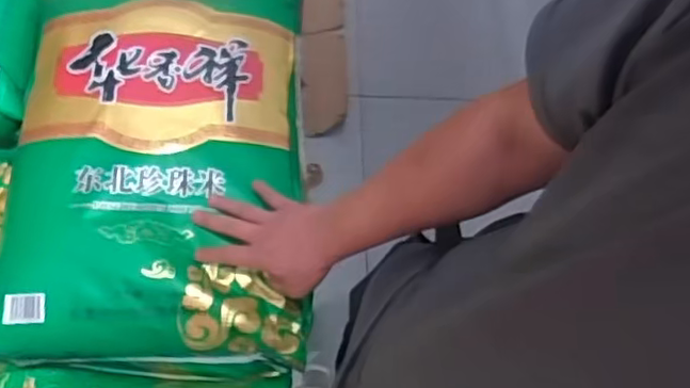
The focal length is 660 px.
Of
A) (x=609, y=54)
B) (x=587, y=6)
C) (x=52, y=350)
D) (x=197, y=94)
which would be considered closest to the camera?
(x=609, y=54)

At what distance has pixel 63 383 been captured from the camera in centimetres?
73.8

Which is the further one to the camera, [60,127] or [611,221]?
[60,127]

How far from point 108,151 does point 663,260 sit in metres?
0.657

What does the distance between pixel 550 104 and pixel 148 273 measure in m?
0.506

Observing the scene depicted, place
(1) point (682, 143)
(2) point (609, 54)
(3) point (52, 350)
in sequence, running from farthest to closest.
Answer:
(3) point (52, 350) → (2) point (609, 54) → (1) point (682, 143)

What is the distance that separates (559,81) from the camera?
401 mm

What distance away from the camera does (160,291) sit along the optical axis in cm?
74.7

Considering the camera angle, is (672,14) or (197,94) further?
(197,94)

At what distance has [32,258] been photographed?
745mm

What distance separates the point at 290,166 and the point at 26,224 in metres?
0.327

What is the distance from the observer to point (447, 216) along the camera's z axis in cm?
58.6

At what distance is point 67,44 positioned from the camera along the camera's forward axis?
2.745 ft

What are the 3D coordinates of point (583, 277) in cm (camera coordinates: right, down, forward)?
(10.5, 3.6, 30.7)

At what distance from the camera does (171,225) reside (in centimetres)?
77.2

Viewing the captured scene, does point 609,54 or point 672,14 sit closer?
point 672,14

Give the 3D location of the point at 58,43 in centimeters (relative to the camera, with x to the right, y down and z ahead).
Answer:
(-38.1, -20.0, 83.5)

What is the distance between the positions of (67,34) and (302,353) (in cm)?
51.3

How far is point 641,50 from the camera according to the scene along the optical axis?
1.050 feet

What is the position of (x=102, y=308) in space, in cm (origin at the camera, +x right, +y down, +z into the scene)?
(-27.4, 12.9, 73.4)

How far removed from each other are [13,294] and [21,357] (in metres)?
0.080

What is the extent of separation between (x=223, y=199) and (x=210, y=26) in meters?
0.246

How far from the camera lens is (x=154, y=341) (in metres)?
0.759
